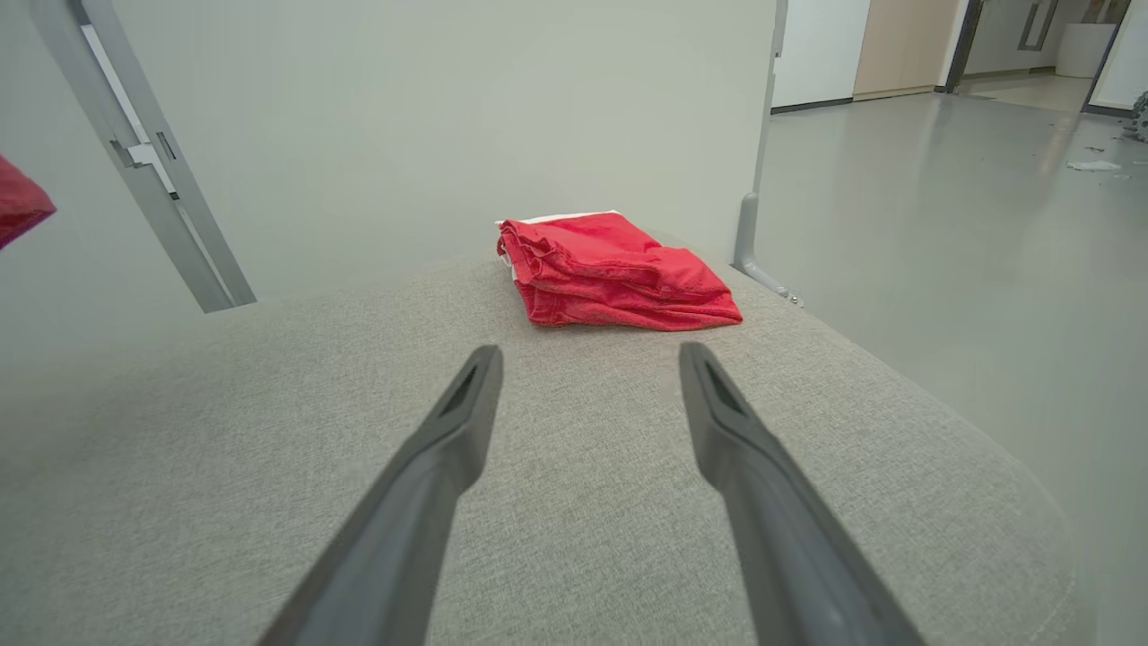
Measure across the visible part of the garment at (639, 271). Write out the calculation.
Physical size: about 15.5 cm
Edge pixels: (512, 266), (713, 274)
Apparent size = sqrt((713 - 512)^2 + (274 - 266)^2) = 201 px
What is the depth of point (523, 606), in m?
0.176
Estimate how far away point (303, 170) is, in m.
0.629
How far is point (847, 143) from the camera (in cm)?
283.1
